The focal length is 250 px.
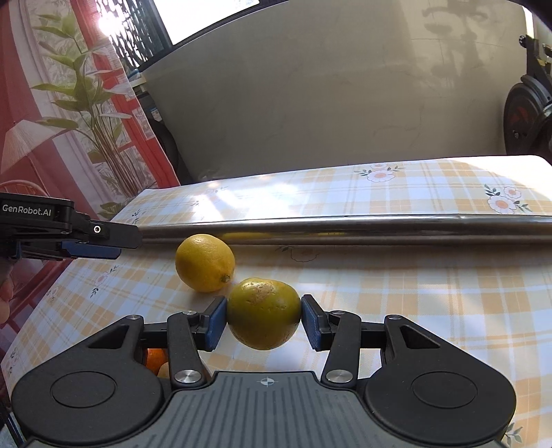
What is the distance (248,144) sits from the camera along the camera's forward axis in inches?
58.32

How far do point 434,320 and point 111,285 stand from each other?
0.394m

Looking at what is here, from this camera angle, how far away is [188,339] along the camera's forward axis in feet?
0.250

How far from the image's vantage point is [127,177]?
884 mm

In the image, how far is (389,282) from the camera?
0.192m

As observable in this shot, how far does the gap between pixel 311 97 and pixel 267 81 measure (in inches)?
9.88

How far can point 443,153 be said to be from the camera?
1046mm

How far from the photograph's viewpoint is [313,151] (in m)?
1.361

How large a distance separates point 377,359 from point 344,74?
1275mm

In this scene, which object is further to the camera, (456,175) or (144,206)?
(144,206)

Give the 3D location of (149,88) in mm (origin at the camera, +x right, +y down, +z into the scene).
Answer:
(-778, -1041, 1412)

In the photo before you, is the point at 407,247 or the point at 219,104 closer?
the point at 407,247

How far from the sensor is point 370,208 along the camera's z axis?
0.274 m

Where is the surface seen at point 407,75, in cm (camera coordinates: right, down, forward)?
(67.5, -77.6, 88.6)

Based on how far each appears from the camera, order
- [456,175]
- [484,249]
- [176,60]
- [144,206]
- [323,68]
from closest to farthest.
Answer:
[484,249] < [456,175] < [144,206] < [323,68] < [176,60]

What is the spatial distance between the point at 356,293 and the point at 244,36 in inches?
54.90

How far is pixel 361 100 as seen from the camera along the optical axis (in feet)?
3.508

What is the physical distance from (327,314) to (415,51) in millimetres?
1311

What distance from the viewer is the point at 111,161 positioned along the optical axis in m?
0.818

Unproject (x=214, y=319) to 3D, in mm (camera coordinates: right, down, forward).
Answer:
(-21, 33, 105)

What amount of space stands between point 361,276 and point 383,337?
0.131 meters

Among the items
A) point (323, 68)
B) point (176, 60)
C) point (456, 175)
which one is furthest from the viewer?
point (176, 60)

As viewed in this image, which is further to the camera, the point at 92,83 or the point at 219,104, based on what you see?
the point at 219,104
